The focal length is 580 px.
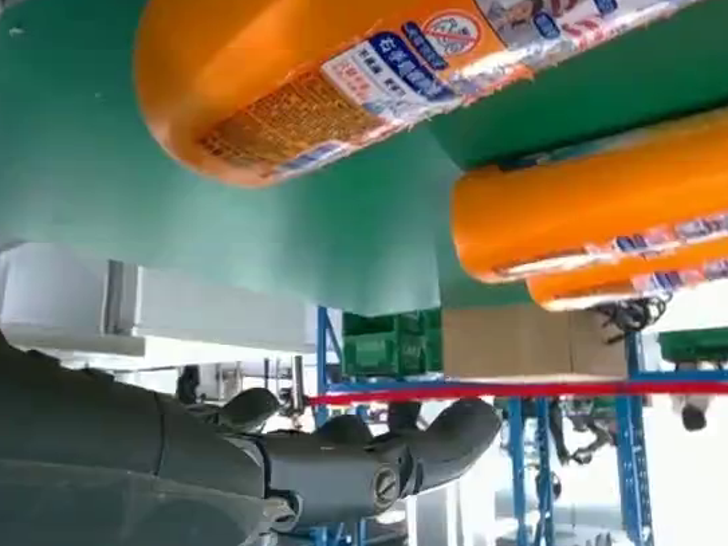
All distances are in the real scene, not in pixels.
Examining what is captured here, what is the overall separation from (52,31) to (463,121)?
210mm

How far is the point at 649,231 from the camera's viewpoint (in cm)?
32.9

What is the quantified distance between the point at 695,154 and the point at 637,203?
35 mm

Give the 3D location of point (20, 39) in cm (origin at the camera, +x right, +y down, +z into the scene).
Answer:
(-14.8, -10.1, 24.6)

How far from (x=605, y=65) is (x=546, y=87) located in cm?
3.0

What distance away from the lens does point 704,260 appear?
1.362ft

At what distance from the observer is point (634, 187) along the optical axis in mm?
316

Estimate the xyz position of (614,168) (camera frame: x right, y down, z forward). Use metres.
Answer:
(0.136, -0.057, 0.322)

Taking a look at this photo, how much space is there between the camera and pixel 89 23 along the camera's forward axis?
0.777ft

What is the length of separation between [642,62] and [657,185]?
0.063 metres

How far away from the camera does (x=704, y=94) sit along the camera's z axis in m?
0.317

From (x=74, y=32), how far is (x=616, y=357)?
0.851 m

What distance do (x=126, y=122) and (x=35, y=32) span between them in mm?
77

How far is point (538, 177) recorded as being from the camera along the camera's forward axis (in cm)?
34.6

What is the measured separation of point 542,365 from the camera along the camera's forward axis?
830mm

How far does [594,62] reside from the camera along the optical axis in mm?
285

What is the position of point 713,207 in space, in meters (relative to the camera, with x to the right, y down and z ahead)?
(0.181, -0.034, 0.306)

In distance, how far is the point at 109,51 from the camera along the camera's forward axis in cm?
25.6
